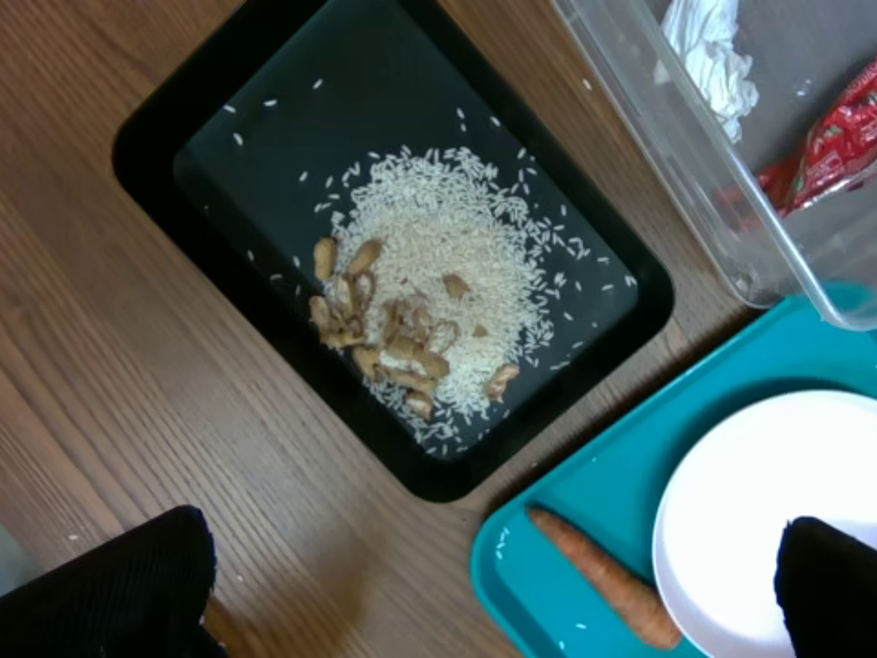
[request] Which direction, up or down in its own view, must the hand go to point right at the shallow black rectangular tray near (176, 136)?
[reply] Up
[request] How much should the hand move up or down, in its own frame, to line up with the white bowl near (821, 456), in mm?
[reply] Down: 153 mm
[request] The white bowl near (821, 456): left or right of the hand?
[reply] Right
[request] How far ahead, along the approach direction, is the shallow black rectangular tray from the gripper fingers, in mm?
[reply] Approximately 281 mm
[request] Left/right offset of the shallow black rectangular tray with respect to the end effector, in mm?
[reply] Left: 184 mm
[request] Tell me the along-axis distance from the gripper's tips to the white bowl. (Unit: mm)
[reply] Approximately 217 mm
